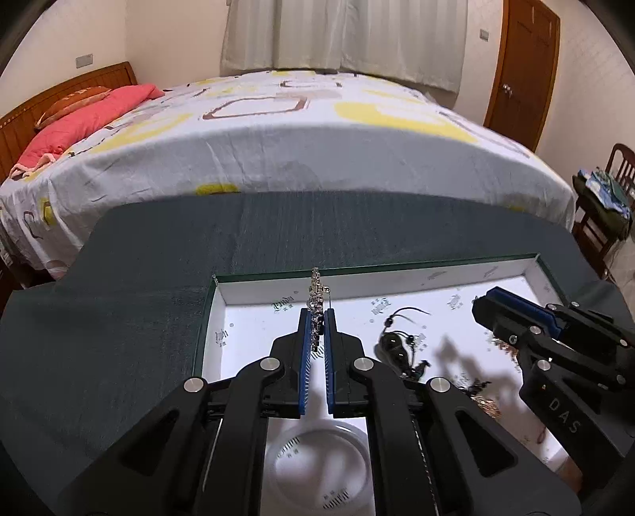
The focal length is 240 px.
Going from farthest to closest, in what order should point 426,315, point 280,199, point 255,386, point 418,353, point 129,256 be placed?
point 280,199 → point 129,256 → point 426,315 → point 418,353 → point 255,386

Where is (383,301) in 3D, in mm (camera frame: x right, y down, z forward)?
(53, 36, 193)

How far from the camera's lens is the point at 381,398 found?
6.2 centimetres

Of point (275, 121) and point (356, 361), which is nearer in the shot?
point (356, 361)

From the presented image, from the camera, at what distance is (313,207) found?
0.312 metres

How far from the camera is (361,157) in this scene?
336 millimetres

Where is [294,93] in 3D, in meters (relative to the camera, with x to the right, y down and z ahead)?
(-0.064, -0.442, 0.558)

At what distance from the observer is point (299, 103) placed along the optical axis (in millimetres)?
452

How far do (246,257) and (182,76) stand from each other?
188.3 centimetres

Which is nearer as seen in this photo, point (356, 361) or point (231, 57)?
point (356, 361)

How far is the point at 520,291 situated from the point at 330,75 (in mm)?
1526

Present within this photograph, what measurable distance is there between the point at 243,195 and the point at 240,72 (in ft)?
5.014

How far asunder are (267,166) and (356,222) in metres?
0.159

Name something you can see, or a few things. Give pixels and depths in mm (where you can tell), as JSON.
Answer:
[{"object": "dark green counter", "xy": [139, 278], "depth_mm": 205}, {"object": "black beaded cord", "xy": [397, 345]}, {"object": "white bangle", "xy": [317, 460]}, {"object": "silver crystal chain", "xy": [316, 296]}]

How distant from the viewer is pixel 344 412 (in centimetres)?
6.6

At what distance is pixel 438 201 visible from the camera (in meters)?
0.340

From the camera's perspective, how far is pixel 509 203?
0.364 meters

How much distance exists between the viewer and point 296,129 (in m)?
0.319
